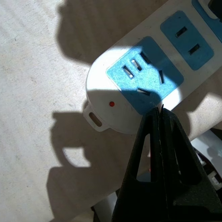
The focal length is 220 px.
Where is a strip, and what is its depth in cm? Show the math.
Position in the image: (140, 76)
Edges: (148, 17), (202, 83)
Size in the image = sqrt((202 - 148)^2 + (83 - 17)^2) = 85 px
Actual size ≈ 5.7 cm
Distance from the camera = focal length * actual size / size in the image = 220 * 5.7 / 85 = 14.8 cm
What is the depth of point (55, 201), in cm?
16.4
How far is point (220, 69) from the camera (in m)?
0.16
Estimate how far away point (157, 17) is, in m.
0.14
